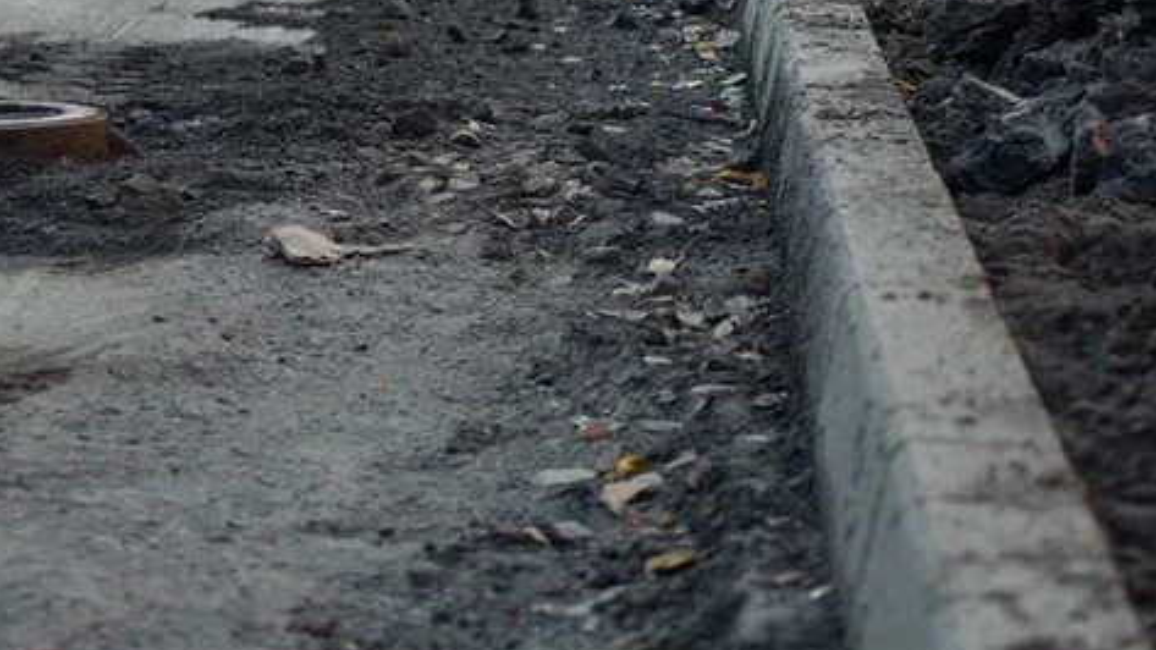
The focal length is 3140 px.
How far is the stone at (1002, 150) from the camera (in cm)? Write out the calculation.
Endpoints: (948, 178), (1061, 116)
Physical size ≈ 20.5 cm
Apparent size = sqrt((1061 - 948)^2 + (178 - 116)^2) = 129 px
Depth = focal length * physical size / apparent size = 3140 * 20.5 / 129 = 499.0 cm
